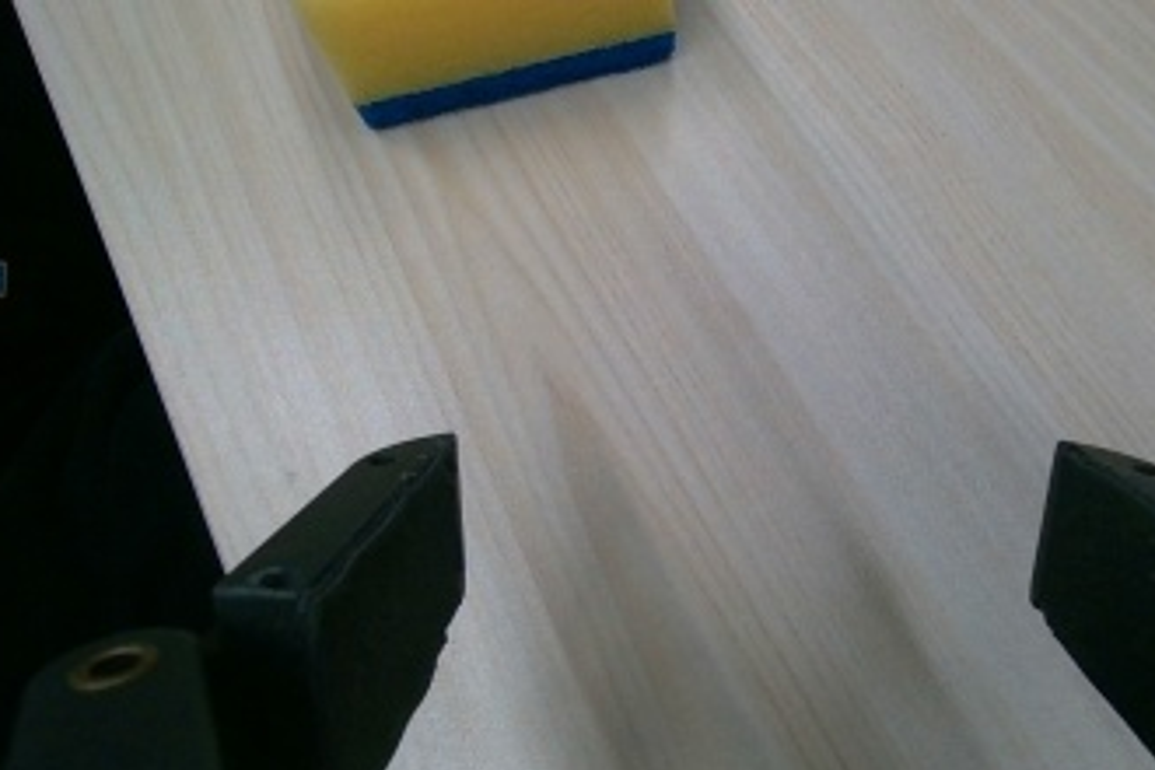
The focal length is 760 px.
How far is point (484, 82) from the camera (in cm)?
15.9
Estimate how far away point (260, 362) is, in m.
0.150
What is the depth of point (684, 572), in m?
0.135
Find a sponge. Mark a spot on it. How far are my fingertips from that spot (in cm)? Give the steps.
Where the fingertips would meet: at (734, 463), depth ≈ 11.2 cm
Sponge: at (484, 50), depth ≈ 15.2 cm
Forward = object depth - fingertip depth = 15.2 - 11.2 = 4.0 cm
Right of the fingertips ≈ -4.7 cm
Down from the fingertips ≈ -8.0 cm
Straight-line distance = √(forward² + right² + down²) = √(4.0² + (-4.7)² + (-8.0)²) = 10.1 cm
